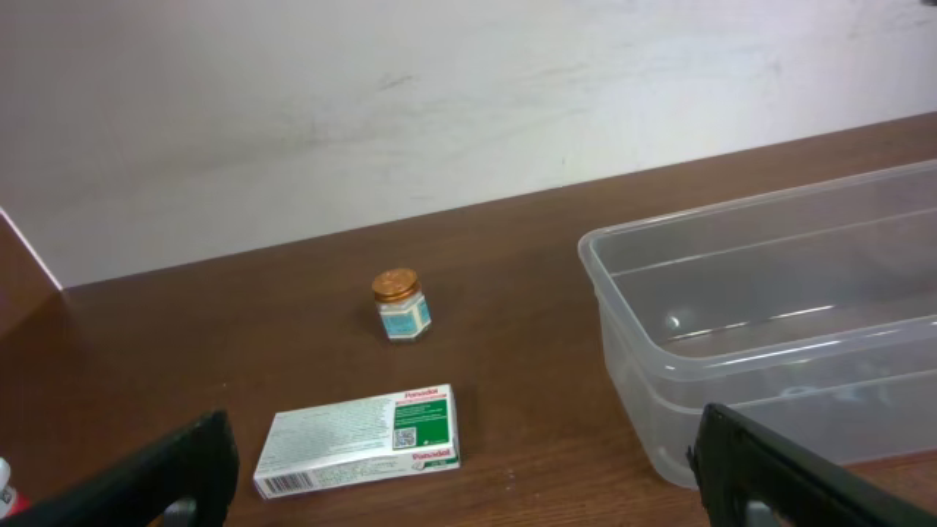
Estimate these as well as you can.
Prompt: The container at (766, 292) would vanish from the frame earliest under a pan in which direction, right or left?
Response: Left.

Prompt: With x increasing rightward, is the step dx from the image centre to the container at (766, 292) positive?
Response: Yes.

